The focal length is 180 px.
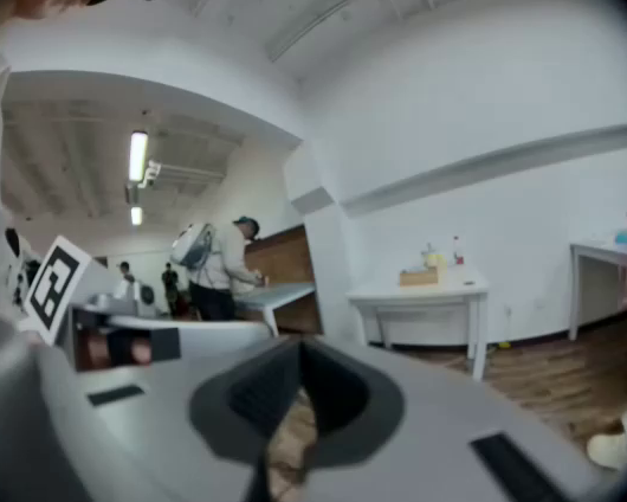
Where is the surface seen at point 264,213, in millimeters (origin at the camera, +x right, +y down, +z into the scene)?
(-647, -497, 2276)

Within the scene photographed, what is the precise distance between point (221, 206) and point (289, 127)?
2.24 meters

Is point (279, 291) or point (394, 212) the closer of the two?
point (394, 212)

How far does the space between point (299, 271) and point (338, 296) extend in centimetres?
70.3

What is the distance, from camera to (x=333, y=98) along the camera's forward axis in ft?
4.77

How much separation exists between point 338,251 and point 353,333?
769 millimetres

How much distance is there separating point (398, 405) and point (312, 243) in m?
1.72

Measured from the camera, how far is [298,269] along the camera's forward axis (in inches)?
85.90

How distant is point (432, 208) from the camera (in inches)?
49.05

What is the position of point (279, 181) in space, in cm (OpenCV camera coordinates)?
(-40.2, -84.5, 206.0)

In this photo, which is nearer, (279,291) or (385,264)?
(385,264)

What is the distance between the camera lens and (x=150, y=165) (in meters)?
1.88

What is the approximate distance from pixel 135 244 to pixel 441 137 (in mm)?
7097

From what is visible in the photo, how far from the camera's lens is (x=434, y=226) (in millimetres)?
1252

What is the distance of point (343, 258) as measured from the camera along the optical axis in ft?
5.12

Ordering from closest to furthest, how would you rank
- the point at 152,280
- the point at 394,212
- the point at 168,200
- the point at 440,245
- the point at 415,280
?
the point at 415,280 → the point at 440,245 → the point at 394,212 → the point at 168,200 → the point at 152,280

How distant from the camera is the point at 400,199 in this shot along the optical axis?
1.39 m

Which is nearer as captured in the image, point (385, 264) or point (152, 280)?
point (385, 264)

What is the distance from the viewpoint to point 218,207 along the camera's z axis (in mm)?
3140

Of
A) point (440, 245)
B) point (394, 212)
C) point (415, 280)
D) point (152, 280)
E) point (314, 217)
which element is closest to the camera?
point (415, 280)

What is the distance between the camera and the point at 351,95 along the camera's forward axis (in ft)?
4.38

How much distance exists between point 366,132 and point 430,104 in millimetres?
555

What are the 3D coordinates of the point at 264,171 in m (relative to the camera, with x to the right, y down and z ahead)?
(-0.647, -1.078, 2.218)
